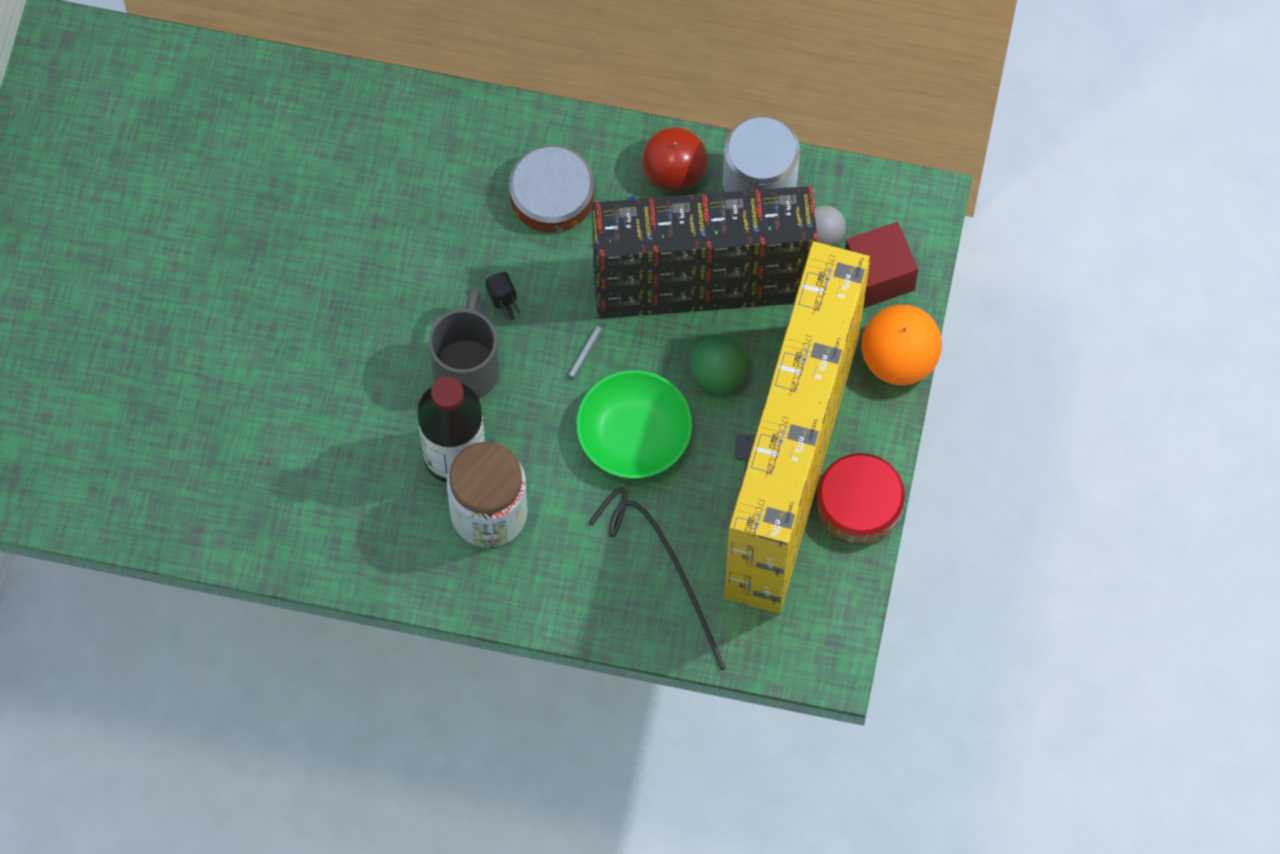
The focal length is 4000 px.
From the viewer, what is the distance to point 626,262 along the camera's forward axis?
3853 mm

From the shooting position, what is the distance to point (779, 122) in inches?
155.05

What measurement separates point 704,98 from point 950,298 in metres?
0.38

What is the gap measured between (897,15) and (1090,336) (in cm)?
56.9

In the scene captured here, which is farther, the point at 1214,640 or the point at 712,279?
the point at 1214,640

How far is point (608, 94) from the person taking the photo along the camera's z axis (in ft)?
15.13

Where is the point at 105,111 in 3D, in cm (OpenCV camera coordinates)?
(-54.3, -32.1, 406.1)

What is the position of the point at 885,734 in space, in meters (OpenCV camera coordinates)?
(0.276, 0.346, 4.493)

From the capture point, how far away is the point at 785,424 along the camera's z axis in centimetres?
371.9

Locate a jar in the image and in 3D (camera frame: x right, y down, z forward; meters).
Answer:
(487, 494), at (-0.145, 0.064, 3.802)

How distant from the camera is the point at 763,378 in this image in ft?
12.99

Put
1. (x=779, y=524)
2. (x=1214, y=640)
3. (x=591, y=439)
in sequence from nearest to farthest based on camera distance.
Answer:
1. (x=779, y=524)
2. (x=591, y=439)
3. (x=1214, y=640)

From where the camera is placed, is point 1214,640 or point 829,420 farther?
point 1214,640

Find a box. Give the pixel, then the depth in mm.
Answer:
[795, 427], 3718 mm

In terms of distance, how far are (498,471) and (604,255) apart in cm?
23.2

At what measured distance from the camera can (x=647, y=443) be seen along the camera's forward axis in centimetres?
393.1

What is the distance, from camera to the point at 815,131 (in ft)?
15.05

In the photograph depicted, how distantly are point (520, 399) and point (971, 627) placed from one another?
31.81 inches

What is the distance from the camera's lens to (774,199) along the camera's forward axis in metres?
3.86
